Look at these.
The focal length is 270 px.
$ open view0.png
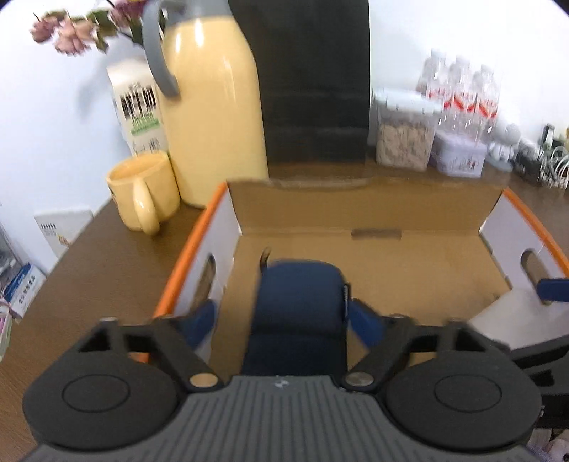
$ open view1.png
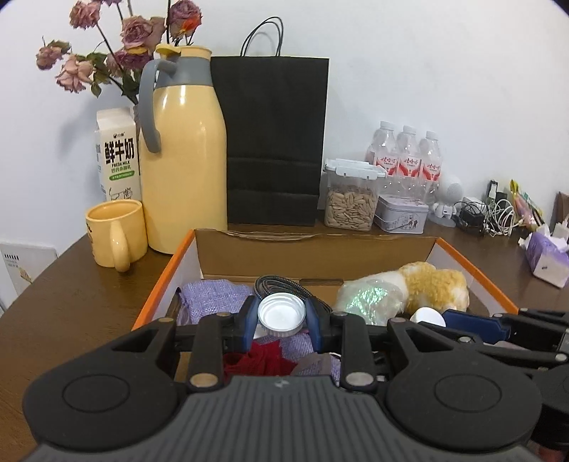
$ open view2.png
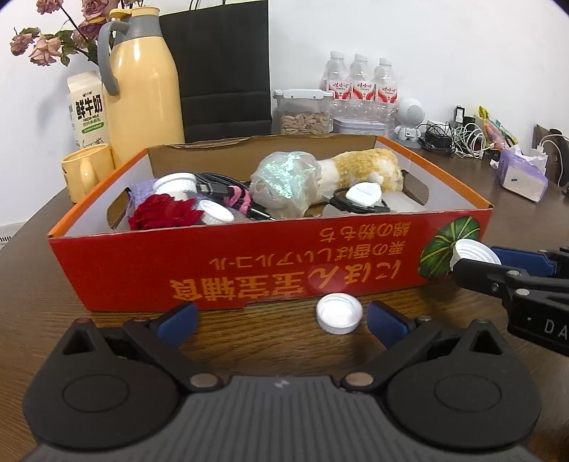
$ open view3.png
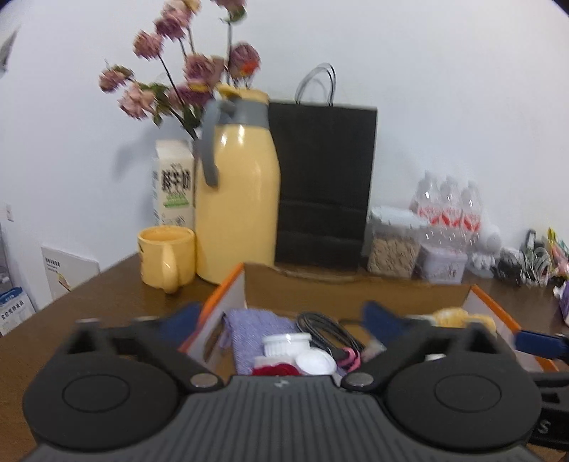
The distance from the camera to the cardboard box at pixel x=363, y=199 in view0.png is 10 inches.
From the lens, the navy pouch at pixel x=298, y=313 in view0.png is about 7 inches away.
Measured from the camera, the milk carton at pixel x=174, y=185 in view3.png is 19 inches away.
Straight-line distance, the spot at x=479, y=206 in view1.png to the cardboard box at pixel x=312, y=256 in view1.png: 22 inches.
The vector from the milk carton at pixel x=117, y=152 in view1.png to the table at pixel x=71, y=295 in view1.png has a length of 10 inches.
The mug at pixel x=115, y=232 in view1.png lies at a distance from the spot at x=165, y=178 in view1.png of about 4 inches.
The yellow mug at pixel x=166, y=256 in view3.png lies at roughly 14 inches from the camera.
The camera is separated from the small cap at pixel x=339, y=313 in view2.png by 6 inches.
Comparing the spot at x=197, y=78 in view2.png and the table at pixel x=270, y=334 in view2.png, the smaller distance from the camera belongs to the table at pixel x=270, y=334 in view2.png.
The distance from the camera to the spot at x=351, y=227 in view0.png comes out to 11 inches.
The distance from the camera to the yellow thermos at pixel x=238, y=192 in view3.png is 15 inches.
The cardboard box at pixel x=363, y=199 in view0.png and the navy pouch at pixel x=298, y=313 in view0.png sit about 6 inches from each other.
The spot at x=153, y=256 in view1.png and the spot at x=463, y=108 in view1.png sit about 31 inches from each other.
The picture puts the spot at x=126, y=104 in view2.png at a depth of 13 inches.
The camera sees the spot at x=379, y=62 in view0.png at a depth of 17 inches.
